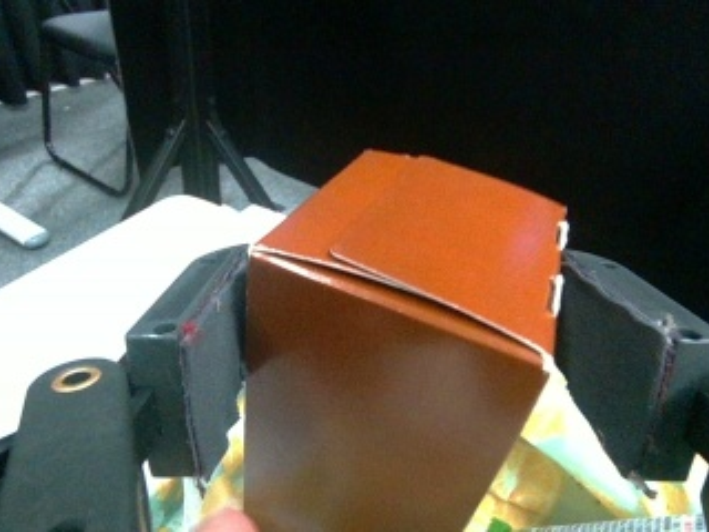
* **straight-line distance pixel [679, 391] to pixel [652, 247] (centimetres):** 111
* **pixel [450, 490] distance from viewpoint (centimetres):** 9
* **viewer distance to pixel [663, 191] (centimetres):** 95
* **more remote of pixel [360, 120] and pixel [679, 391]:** pixel [360, 120]
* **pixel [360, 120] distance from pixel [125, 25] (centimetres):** 59
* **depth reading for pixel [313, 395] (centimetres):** 9
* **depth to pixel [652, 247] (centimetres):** 101
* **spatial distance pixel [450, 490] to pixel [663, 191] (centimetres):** 106
